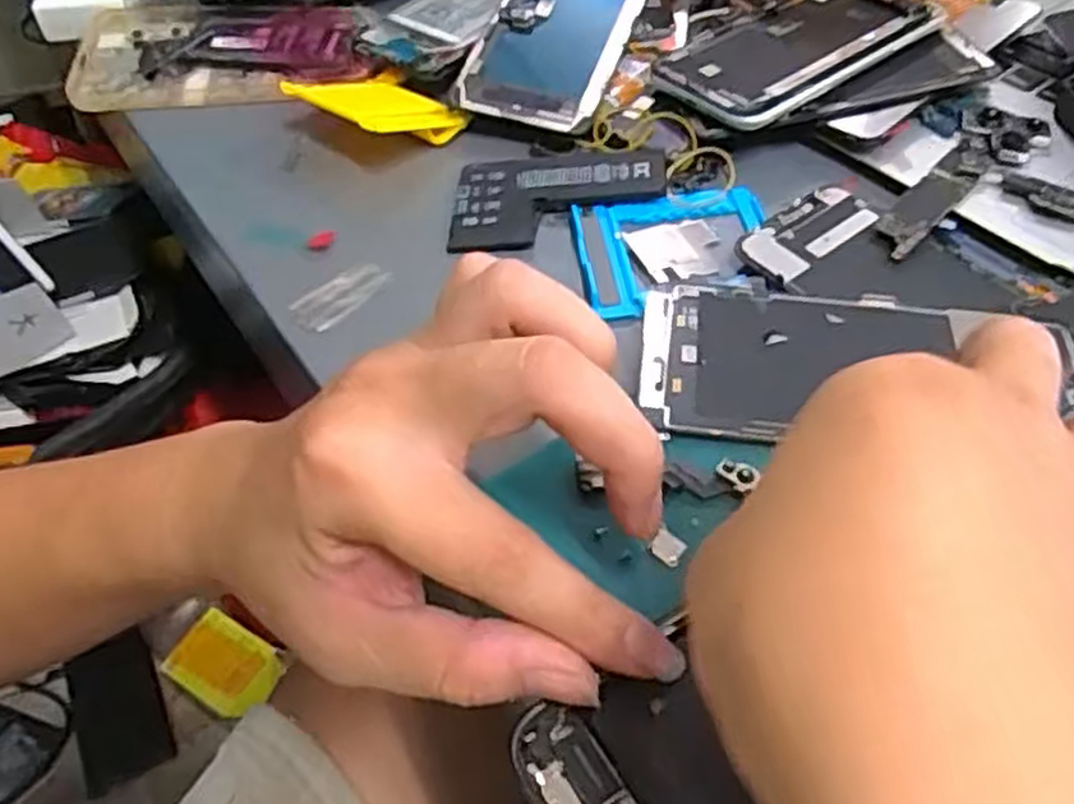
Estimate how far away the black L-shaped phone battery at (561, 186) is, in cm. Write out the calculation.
Edge pixels: (451, 215), (666, 186)
Physical span ≈ 9.9 cm
Apparent span = √((666 - 451)² + (215 - 186)²) = 217 px
Focal length ≈ 900 px
Depth = focal length · physical span / apparent span = 900 · 9.9 / 217 = 41.1 cm
